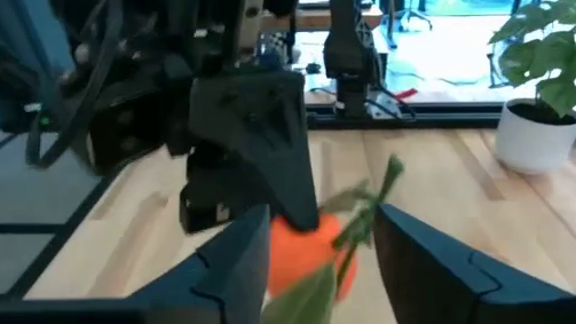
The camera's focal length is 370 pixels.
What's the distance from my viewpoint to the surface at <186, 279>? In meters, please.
0.064 m
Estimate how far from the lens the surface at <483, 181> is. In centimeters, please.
50.9 cm
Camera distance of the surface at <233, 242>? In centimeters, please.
8.0 cm
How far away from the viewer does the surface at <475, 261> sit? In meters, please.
0.070 m
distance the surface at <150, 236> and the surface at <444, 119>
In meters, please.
0.501 m
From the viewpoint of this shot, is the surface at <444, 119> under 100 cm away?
Yes
